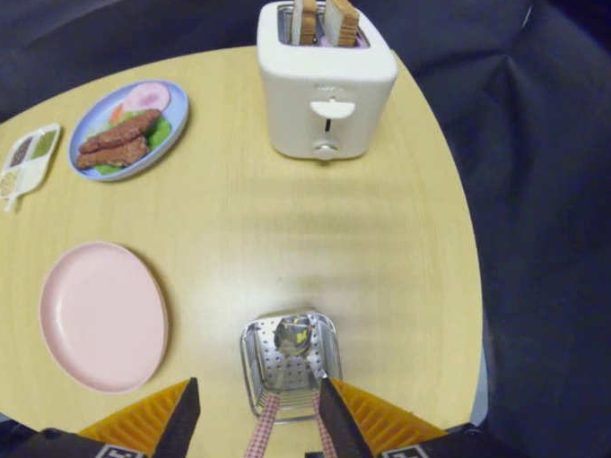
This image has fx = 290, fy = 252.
Q1. Depth to the table at (270,229), please. Roughly is fine.
A1. Approximately 0.34 m

Q2. How far off is the spot at pixel (432,399) from whoever took this picture? Roughly is fine.
A2. Approximately 0.27 m

Q3. Is the spot at pixel (374,272) nearer to the camera than the spot at pixel (300,123), or the other way round?
A3. The spot at pixel (300,123)

Q4. Does the spot at pixel (100,254) sit beyond the 0.71 m mark from the camera? True or false?
A4. False

